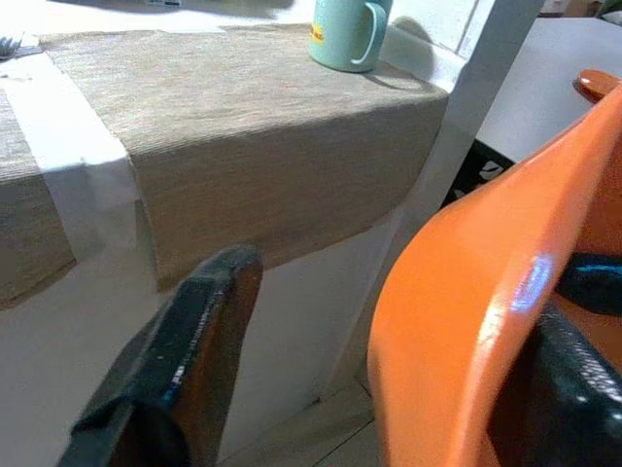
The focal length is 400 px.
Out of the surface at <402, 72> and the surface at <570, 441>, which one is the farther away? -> the surface at <402, 72>
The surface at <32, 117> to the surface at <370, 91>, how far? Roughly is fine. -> around 0.27 meters
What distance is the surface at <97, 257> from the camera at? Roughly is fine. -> around 0.27 meters
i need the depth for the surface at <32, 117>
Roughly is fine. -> around 0.25 meters
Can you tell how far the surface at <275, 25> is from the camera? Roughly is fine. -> around 0.46 meters
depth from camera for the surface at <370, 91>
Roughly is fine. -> around 0.37 meters
